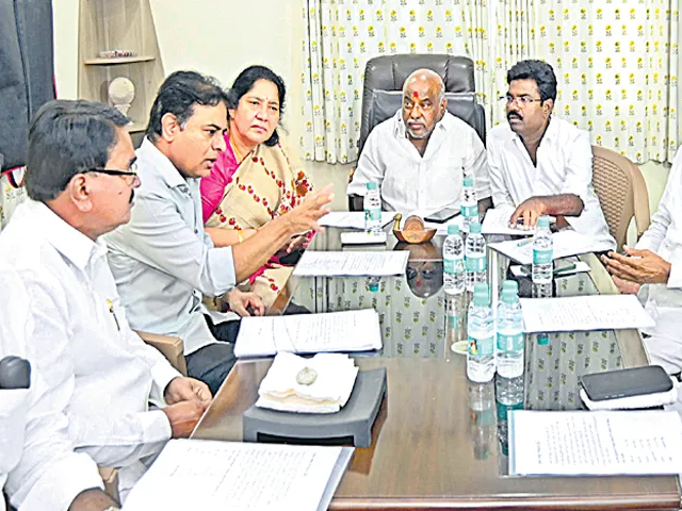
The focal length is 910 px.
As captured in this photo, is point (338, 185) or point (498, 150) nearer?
point (498, 150)

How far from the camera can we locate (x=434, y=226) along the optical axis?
3.03 metres

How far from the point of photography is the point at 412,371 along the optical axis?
1.78m

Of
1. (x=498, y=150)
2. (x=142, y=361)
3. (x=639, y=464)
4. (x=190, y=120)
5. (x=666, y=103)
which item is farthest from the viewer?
(x=666, y=103)

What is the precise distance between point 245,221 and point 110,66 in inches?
66.4

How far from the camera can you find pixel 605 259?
258 cm

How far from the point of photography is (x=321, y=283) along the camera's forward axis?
238 centimetres

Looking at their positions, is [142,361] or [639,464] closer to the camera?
[639,464]

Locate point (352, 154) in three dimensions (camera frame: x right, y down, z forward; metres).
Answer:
(0.06, -0.53, 4.77)

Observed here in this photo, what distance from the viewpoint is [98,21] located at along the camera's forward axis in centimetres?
445

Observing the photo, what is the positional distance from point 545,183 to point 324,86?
1504 mm

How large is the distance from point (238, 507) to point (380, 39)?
366 cm

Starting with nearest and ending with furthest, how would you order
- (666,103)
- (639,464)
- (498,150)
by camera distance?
(639,464) → (498,150) → (666,103)

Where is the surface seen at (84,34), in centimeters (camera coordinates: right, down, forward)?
(-120, -104, 428)

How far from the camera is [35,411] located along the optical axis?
5.16 feet

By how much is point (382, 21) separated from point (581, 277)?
8.39 feet

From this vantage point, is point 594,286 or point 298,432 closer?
point 298,432

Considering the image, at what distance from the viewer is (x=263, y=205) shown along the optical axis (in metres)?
3.29

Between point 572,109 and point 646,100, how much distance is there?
1.21 feet

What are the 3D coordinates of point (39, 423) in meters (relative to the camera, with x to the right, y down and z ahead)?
(-0.52, 0.29, 1.57)

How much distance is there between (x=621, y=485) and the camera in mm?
1292

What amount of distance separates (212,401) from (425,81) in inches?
86.0

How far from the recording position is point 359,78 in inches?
183
